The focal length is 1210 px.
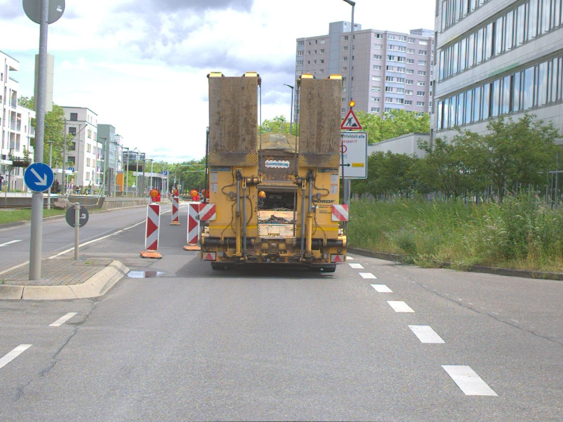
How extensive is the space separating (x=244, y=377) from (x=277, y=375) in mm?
339

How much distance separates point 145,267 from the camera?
916 inches

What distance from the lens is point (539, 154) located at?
3328 cm

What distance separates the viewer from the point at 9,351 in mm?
11121

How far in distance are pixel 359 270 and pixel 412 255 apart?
96.2 inches

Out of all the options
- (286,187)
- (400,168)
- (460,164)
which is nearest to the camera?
(286,187)

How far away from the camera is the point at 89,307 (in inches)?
603

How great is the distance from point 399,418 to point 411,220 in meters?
23.1

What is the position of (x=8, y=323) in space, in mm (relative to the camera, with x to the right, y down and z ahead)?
(-3037, 1240, 13396)

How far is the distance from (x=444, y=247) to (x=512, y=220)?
1.53 m

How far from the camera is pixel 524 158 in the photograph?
3324cm

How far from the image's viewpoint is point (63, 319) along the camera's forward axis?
45.4ft

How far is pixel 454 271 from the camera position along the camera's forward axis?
2367 cm

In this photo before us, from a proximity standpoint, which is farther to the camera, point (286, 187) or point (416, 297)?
point (286, 187)

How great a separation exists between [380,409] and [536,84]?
51.5 metres

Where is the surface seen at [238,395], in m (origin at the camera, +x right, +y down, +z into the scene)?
(-0.33, 1.37, 9.05)

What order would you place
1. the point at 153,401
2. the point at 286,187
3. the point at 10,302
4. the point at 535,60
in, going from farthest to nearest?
the point at 535,60
the point at 286,187
the point at 10,302
the point at 153,401

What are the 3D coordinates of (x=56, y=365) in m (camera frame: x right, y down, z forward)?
(-1.95, 1.33, 10.45)

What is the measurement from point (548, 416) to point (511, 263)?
14622mm

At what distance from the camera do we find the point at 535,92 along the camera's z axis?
191 feet

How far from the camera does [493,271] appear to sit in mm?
22946

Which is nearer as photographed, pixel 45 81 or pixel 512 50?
pixel 45 81
